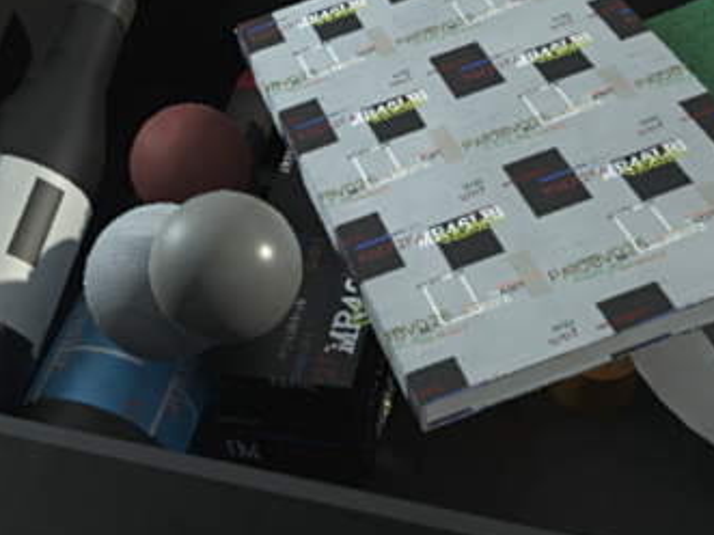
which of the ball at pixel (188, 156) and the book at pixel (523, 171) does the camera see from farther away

The ball.

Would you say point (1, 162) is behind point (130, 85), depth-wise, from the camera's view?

No.

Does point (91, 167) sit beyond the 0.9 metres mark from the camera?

No.

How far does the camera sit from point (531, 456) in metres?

~0.492 metres.

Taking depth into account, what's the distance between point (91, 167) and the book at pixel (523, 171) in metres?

~0.193 metres.

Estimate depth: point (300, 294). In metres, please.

~0.466 metres.

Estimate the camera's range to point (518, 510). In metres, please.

~0.473 metres.

